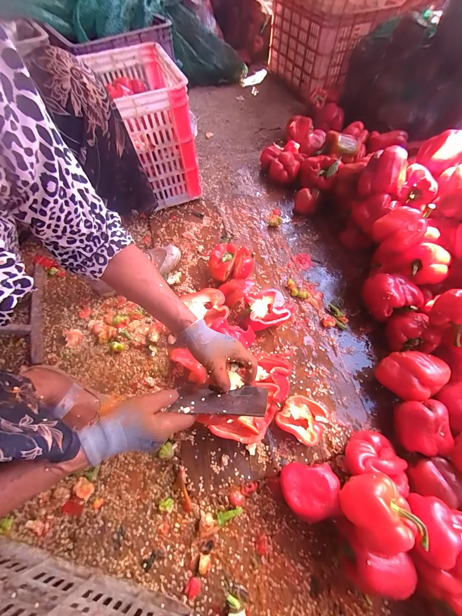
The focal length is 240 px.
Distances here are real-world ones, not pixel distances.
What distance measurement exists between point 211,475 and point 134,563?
0.589 ft

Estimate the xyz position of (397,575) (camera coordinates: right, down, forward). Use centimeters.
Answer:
(23.1, 37.2, 33.4)

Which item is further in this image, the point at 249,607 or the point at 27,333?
the point at 27,333

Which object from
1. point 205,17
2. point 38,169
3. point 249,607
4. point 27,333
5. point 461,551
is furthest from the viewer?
point 205,17

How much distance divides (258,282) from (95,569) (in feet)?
2.085

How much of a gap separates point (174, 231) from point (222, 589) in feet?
2.569

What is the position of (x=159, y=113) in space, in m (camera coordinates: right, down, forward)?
(-0.165, -0.449, 0.555)

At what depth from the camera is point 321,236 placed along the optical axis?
749 millimetres

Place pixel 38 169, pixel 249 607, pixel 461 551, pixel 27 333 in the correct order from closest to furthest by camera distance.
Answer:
pixel 38 169 → pixel 461 551 → pixel 249 607 → pixel 27 333

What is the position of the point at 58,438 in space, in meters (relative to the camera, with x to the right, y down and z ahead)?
(-0.191, 0.144, 0.268)

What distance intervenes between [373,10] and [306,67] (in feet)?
0.953

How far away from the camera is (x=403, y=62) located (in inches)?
31.80

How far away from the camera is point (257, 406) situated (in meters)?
0.351

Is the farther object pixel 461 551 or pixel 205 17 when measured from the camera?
pixel 205 17

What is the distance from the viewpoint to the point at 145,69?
1.686ft

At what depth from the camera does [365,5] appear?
2.921 ft

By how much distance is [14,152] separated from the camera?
0.581ft

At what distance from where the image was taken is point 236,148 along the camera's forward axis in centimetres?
96.7

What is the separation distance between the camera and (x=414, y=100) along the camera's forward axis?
83.1 centimetres

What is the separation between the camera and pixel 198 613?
37.8cm

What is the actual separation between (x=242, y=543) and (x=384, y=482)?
26.2cm

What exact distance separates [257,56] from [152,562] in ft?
6.793

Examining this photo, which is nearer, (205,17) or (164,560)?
(164,560)
